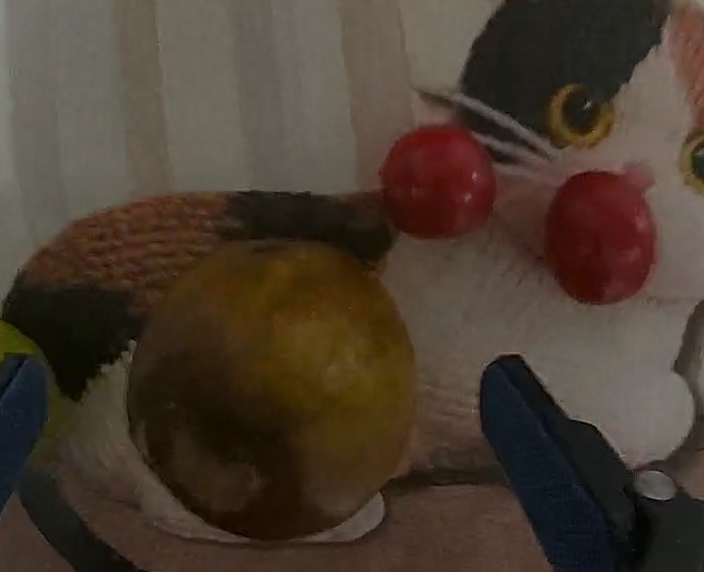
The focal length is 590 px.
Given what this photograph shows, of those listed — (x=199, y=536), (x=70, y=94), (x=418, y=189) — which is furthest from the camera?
(x=199, y=536)

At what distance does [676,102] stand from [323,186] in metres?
0.10

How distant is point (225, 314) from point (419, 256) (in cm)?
6.0

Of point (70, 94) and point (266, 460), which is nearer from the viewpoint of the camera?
point (266, 460)

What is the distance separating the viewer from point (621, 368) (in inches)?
6.02

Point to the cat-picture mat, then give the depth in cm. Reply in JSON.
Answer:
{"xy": [649, 84], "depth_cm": 13.4}

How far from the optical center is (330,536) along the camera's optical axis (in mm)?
175

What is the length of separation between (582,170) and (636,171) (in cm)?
1.5

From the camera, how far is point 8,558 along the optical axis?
201 millimetres

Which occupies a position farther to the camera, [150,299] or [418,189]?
[150,299]

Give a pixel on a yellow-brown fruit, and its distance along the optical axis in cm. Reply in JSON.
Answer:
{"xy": [275, 392], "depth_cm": 10.5}

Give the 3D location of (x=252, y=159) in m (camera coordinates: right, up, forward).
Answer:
(-0.026, 0.033, 0.150)

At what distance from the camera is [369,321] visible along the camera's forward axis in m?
0.12

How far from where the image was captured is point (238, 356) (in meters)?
0.11

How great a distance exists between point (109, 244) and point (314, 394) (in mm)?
88

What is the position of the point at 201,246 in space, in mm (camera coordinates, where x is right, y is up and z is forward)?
(-41, 10, 157)

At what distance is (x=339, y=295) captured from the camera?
4.50 inches

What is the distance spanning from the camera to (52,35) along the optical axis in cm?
14.6

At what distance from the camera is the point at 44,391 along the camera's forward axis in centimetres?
10.6
